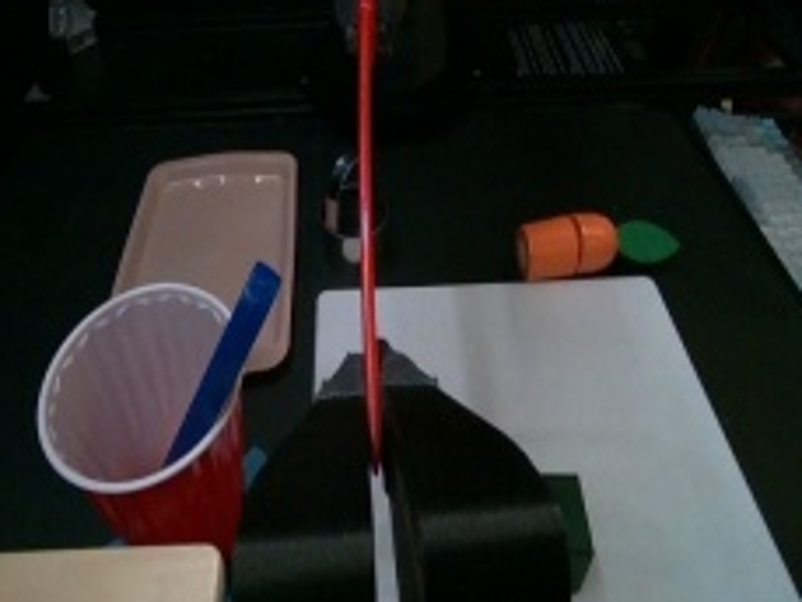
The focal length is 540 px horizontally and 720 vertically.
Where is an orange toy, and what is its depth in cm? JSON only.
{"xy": [565, 243], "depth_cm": 38.7}
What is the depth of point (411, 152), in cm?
51.8
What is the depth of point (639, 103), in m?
0.553
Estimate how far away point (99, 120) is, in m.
0.567
